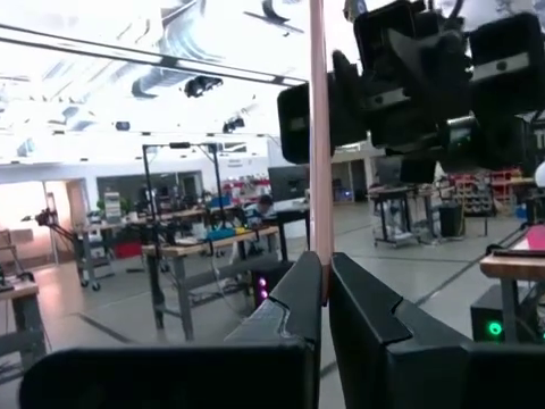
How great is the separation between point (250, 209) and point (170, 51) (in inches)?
72.92

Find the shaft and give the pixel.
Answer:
[319, 136]

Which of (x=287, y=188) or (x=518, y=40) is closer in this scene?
(x=518, y=40)

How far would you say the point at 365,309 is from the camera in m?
0.07

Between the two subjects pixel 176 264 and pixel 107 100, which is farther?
pixel 107 100

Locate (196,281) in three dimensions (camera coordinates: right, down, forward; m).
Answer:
(-0.729, 0.748, 3.636)

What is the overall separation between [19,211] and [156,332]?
3.38 m

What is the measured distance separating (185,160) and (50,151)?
1980 millimetres

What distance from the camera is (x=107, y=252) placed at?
6050 mm

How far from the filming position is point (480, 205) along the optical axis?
5872mm

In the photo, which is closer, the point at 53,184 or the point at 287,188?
the point at 287,188

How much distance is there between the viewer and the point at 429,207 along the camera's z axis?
5656mm

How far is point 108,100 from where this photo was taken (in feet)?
17.88

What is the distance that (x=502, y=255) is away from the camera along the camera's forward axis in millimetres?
1557

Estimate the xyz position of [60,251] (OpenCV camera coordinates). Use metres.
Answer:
(-3.300, 0.739, 5.952)

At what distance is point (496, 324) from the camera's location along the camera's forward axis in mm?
1723

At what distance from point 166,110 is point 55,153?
5.628 ft

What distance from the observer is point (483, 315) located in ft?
5.92
